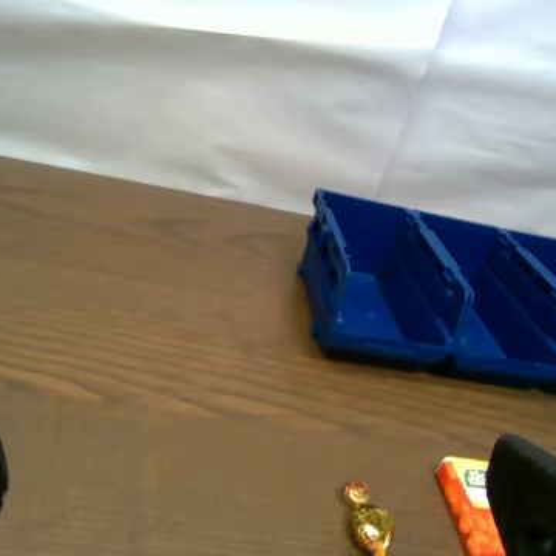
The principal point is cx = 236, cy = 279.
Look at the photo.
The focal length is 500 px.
1. Along the camera's axes (x right, y down, z forward), how many cm is the gold-wrapped candy from the gripper's fingertips in x, in y, and in z? Make each value positive if it lies on that axis's positive side of the fingertips.
(7.3, 9.6, 17.0)
